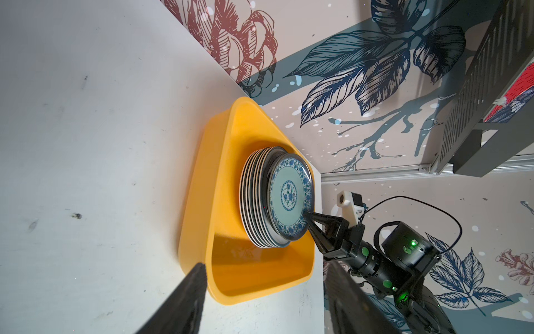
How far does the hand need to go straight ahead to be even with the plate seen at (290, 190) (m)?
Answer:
0.254 m
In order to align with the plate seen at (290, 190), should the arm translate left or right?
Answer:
right
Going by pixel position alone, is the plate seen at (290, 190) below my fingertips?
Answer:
no
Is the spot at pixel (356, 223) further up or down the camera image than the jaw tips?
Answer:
up
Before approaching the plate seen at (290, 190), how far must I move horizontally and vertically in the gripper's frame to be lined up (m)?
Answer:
right by 0.053 m, down by 0.129 m
